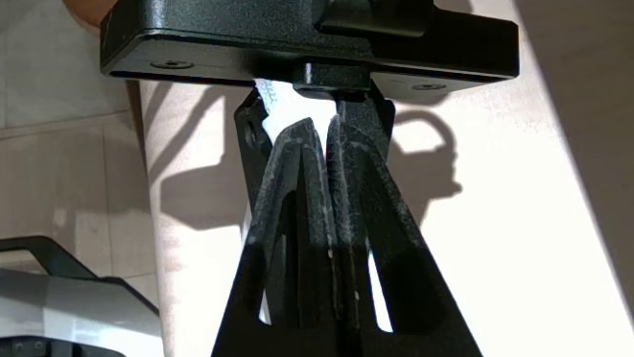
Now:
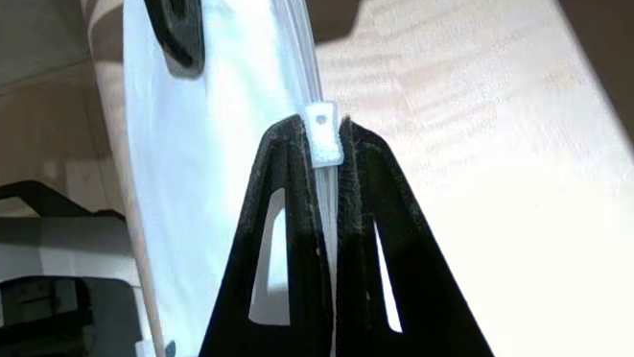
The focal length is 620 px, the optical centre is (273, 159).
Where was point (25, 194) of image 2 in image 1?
[35, 248]
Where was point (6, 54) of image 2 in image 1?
[33, 95]
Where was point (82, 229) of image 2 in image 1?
[87, 295]
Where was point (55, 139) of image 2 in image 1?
[69, 188]
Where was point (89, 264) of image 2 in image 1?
[90, 332]
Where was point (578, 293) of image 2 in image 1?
out of view
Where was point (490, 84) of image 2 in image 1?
[527, 304]
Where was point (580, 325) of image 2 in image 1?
out of view
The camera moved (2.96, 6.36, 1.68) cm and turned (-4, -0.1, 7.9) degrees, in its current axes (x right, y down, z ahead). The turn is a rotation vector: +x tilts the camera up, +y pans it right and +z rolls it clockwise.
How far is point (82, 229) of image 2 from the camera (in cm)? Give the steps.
Same point in image 1: (87, 295)
Lens distortion: small
With the camera's turn undone = (87, 295) rotated by (4, 0.1, -7.9) degrees = (108, 274)
Parallax in y = 274 - 229 = 45 px
Pixels from centre = 274 - 159 = 115 px
Depth = (focal length * move down - pixels from centre * move ahead) / parallax = (620 * 6.36 - 115 * 1.68) / 45 = (3943.2 - 193.2) / 45 = 3750 / 45 = 83.3 cm
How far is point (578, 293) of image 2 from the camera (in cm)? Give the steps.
Same point in image 1: out of view, so can't triangulate
Depth by eye ~ 24.1 cm
